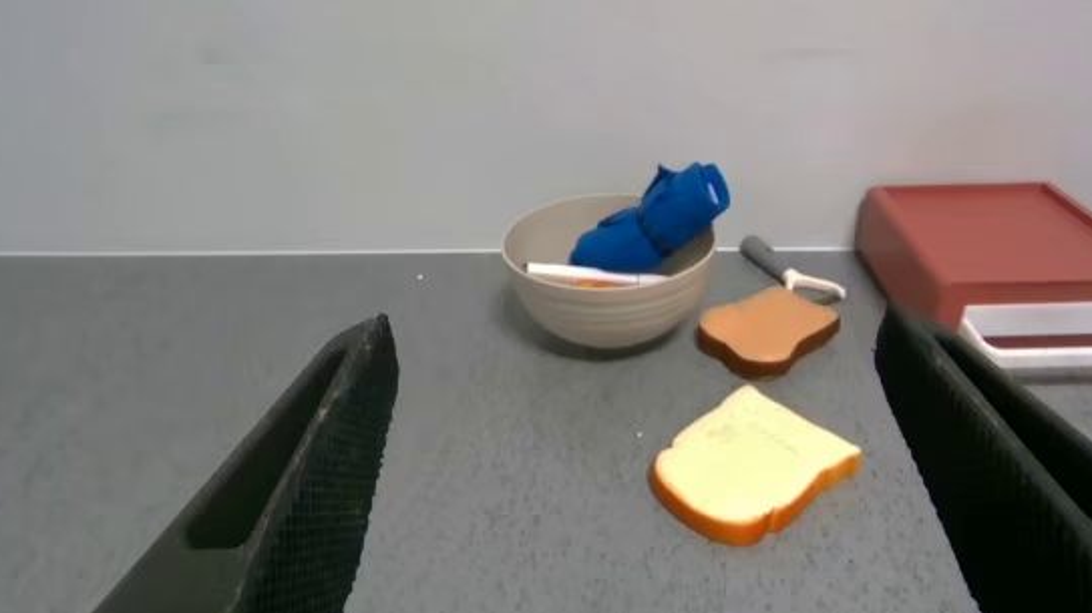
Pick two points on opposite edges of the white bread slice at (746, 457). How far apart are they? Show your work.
True span ≈ 10.3 cm
Edge pixels: (712, 413), (794, 520)
Apparent span = √((794 − 712)² + (520 − 413)²) = 135 px
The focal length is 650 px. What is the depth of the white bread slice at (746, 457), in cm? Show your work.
Distance = focal length × true span ÷ apparent span = 650 × 10.3 ÷ 135 = 49.6 cm
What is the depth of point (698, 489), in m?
0.449
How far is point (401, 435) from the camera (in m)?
0.536
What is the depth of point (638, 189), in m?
0.742
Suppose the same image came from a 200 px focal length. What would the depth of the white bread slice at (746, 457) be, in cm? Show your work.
Distance = focal length × true span ÷ apparent span = 200 × 10.3 ÷ 135 = 15.3 cm
